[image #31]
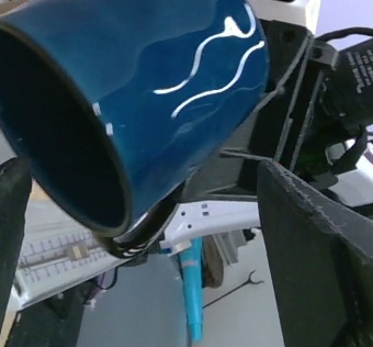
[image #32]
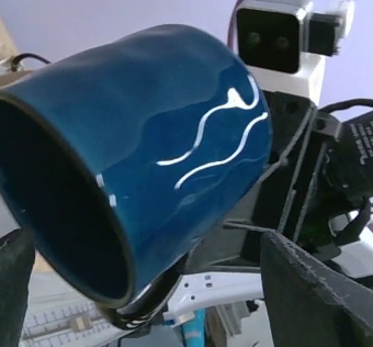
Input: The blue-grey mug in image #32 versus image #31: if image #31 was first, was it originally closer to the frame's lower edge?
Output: no
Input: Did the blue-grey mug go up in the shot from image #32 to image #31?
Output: yes
